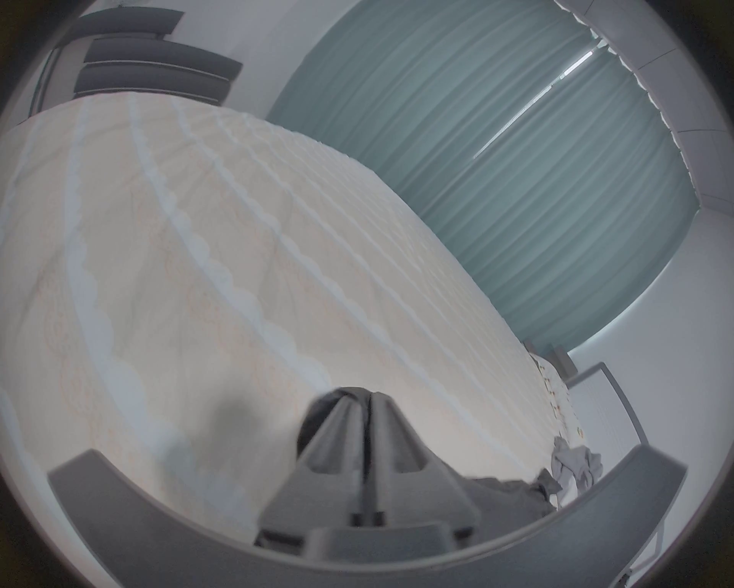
I need to know: is the spot at pixel (298, 290) nearer the camera than the spot at pixel (300, 148) is? True or false?
=> true
Depth estimate for the spot at pixel (222, 396), please.
=> 73mm
Distance from the spot at pixel (300, 148) to the spot at pixel (433, 175)?
=> 1079mm
What's the depth to the spot at pixel (314, 252)?
=> 190mm
Estimate the distance between the camera and the spot at pixel (275, 283).
=> 135mm
The spot at pixel (374, 133) — depth?
=> 1178mm
